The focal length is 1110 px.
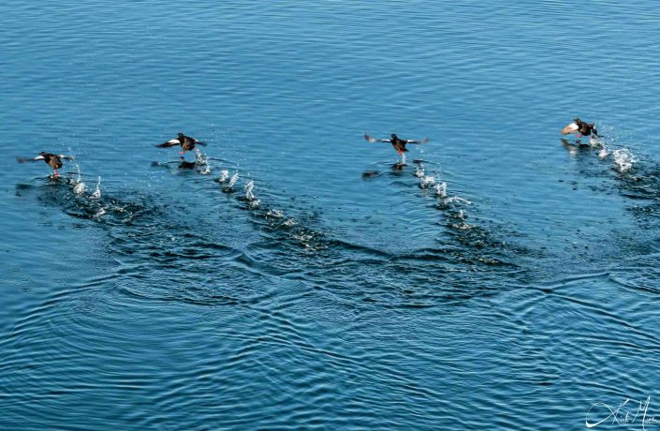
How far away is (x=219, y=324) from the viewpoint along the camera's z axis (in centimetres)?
4309

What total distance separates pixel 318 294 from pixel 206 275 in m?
5.13

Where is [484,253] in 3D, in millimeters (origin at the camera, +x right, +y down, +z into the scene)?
(6832, 1677, 49125)

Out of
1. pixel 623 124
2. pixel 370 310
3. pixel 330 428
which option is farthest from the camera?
pixel 623 124

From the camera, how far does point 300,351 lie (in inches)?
1623

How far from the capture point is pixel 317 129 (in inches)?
2662

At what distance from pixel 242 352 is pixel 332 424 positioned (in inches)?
218

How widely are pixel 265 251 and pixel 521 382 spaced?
46.7 feet

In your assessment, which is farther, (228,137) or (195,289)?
(228,137)

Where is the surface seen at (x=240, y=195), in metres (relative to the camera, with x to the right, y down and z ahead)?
(-4.50, -1.01, 55.62)

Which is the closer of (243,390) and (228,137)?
(243,390)

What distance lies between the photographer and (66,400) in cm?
3862

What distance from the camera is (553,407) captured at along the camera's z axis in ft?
125

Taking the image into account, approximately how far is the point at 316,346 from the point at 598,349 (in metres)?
10.5

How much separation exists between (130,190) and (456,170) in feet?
57.5

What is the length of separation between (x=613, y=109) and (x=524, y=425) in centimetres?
3996

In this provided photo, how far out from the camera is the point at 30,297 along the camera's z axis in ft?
150

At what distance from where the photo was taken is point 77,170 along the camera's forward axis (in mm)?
59250

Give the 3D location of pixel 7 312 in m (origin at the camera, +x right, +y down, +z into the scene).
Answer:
(-12.92, 3.88, 44.44)

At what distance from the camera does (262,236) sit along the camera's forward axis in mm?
50469

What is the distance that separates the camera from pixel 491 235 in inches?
2013

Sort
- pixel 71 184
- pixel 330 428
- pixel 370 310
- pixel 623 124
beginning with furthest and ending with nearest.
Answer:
pixel 623 124
pixel 71 184
pixel 370 310
pixel 330 428

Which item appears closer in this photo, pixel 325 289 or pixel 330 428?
pixel 330 428
